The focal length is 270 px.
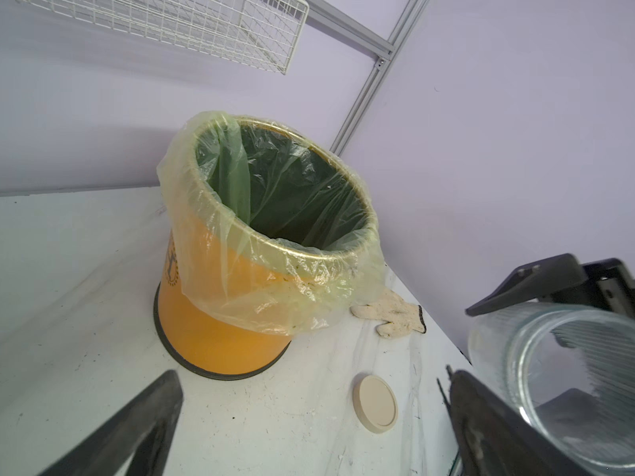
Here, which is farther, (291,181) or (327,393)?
(327,393)

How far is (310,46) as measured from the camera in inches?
22.44

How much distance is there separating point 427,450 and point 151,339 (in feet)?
1.58

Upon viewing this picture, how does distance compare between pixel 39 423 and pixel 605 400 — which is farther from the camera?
pixel 39 423

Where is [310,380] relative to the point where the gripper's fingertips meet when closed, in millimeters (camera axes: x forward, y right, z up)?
(352, -13, -173)

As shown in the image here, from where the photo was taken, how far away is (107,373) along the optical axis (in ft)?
1.10

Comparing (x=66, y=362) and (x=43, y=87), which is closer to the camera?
(x=66, y=362)

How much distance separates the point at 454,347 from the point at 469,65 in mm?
630

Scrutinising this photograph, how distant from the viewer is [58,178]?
458 millimetres

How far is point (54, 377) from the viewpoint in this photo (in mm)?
310

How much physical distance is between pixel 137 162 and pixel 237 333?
412 millimetres

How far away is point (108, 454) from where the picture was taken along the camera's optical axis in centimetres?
6.4

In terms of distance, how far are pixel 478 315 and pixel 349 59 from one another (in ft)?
2.13

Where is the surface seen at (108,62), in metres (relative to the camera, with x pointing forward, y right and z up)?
(0.394, -0.307, 0.242)

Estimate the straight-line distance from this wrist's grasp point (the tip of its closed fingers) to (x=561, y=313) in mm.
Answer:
169

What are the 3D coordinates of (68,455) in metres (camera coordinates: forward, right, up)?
(0.064, -0.058, -0.048)

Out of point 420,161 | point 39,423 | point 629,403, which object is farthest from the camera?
point 420,161

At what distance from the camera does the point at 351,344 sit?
0.53 m

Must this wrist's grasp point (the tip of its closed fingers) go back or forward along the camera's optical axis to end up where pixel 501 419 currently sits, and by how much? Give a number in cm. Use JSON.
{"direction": "back", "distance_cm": 2.4}

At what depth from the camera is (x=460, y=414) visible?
0.09m

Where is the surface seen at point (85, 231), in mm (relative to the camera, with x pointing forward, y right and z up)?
(430, -369, 10)

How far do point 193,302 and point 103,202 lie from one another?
0.37 m

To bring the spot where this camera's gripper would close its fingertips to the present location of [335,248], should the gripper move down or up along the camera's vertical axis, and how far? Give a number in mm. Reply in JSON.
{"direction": "up", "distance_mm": 38}

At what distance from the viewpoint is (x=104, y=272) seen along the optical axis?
0.41 metres

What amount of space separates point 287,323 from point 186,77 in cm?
45.5

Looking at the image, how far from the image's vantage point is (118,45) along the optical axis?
387 millimetres

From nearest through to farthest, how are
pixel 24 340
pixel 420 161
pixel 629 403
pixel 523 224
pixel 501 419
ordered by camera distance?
1. pixel 501 419
2. pixel 629 403
3. pixel 24 340
4. pixel 523 224
5. pixel 420 161
